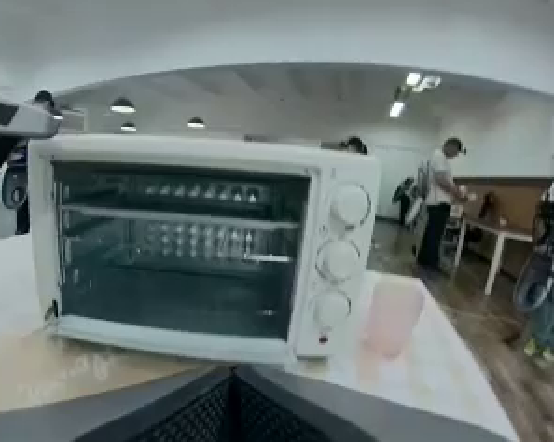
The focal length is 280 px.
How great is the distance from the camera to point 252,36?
2.73m

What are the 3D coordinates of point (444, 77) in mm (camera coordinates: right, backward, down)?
(1703, -2490, -1425)

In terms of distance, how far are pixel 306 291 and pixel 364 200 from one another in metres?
0.13

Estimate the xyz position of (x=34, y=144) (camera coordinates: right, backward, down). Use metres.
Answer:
(-0.290, -0.261, -0.097)

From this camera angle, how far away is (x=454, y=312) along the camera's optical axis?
2.45 metres

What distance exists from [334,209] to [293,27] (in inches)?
119.94

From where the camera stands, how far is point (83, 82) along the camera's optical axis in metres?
3.38

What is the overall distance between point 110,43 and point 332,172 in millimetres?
4410

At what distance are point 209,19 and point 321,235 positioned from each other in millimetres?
3497

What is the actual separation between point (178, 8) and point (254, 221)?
379.8cm

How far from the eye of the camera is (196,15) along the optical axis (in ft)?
9.23

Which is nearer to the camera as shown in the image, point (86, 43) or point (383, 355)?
point (383, 355)

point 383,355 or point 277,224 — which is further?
point 383,355

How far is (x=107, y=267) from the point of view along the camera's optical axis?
1.548 feet

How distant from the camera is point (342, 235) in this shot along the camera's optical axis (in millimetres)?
326

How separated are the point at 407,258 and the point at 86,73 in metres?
5.61

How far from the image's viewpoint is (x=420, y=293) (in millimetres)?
406

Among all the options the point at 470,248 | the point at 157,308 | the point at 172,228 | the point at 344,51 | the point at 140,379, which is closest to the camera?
the point at 140,379

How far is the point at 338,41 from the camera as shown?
253.8 centimetres

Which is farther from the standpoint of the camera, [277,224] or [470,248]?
[470,248]

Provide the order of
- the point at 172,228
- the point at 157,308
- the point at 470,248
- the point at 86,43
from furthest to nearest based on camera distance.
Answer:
the point at 470,248 > the point at 86,43 > the point at 172,228 > the point at 157,308

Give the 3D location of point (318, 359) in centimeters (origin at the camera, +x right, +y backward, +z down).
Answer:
(6.3, -38.2, 19.8)

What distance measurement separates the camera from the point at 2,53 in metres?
3.37
